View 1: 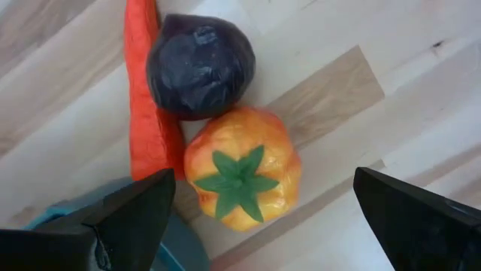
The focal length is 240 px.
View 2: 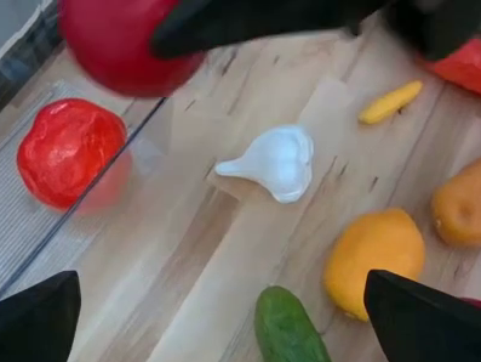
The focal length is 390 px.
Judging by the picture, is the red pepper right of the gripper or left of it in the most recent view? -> right
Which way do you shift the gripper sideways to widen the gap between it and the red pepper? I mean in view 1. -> right
